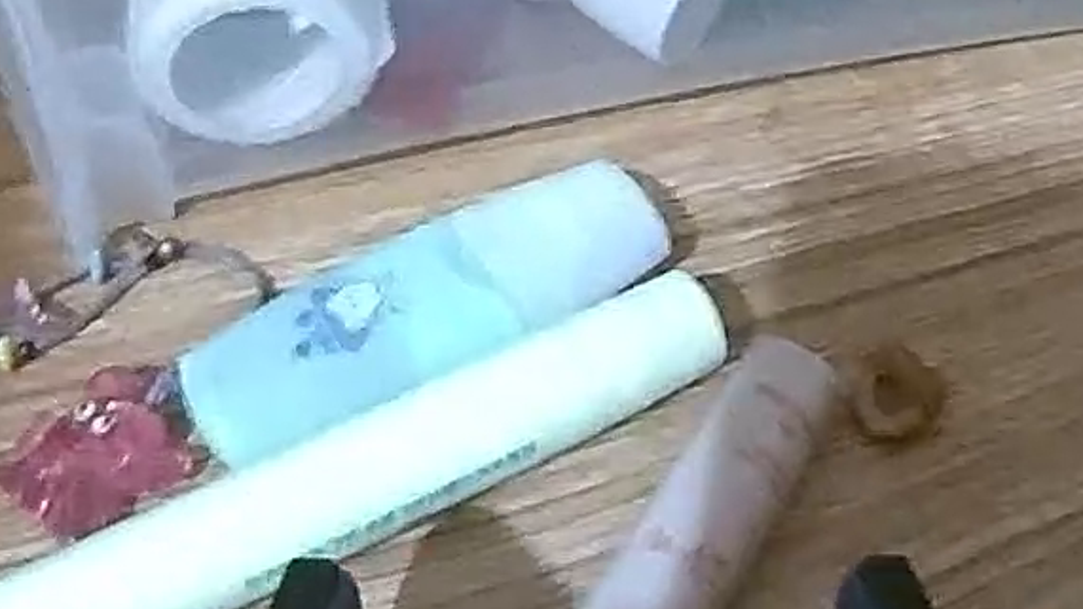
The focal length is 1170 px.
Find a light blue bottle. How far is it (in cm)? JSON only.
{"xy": [435, 302], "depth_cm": 15.7}
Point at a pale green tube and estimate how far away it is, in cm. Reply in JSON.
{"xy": [340, 520], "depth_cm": 13.8}
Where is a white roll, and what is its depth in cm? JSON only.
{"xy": [264, 18], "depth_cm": 15.5}
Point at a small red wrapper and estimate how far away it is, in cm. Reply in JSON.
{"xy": [93, 463], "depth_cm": 14.7}
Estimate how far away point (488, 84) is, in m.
0.185
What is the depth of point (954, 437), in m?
0.165
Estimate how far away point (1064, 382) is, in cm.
17.4
